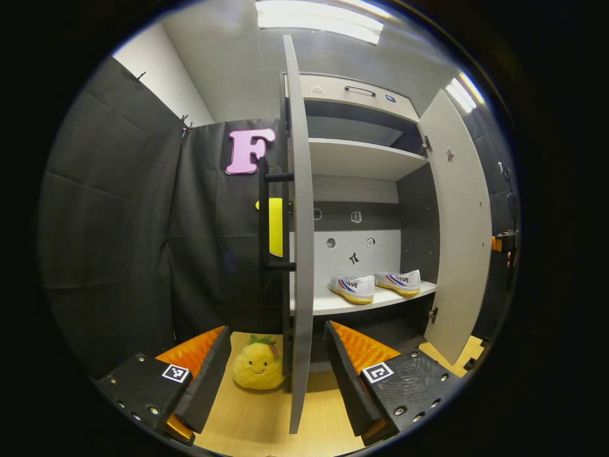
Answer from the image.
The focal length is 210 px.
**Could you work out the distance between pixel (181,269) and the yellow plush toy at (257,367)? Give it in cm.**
79.9

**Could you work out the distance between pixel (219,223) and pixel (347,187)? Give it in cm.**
68.8

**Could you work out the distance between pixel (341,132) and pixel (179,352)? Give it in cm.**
80.2

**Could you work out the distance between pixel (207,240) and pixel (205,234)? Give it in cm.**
3.9

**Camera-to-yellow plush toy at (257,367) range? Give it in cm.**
47.3

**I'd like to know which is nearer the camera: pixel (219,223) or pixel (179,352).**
pixel (179,352)

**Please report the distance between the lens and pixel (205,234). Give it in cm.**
100.3

